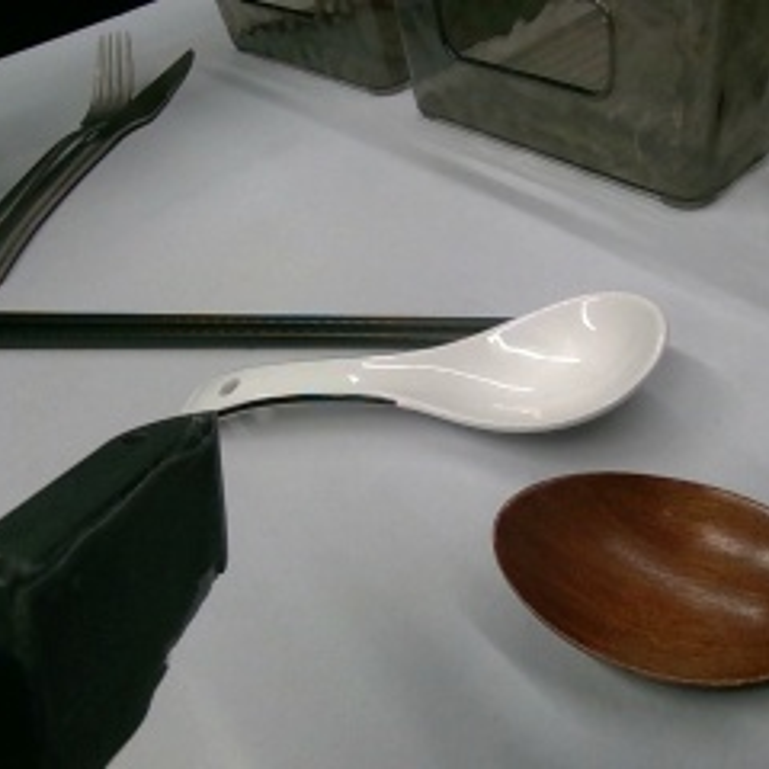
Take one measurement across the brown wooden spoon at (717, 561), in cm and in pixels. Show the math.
Actual size ≈ 3.7 cm
Edge pixels: (693, 682), (731, 494)
Size in pixels = √((731 − 693)² + (682 − 494)²) = 192 px
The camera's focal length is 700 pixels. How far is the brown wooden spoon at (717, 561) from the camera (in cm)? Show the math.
Distance from the camera = focal length × actual size / size in pixels = 700 × 3.7 / 192 = 13.5 cm
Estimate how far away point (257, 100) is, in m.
0.352
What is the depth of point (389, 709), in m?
0.133
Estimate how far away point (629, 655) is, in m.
0.123
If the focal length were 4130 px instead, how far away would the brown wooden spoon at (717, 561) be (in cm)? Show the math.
Distance from the camera = focal length × actual size / size in pixels = 4130 × 3.7 / 192 = 79.6 cm
